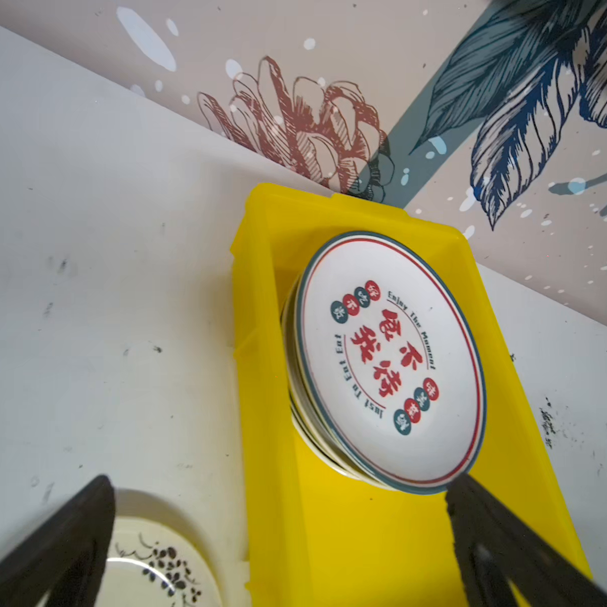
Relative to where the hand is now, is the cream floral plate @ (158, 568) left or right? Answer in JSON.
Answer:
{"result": "left"}
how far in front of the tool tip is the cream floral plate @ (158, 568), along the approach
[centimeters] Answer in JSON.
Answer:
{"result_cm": 6.3}
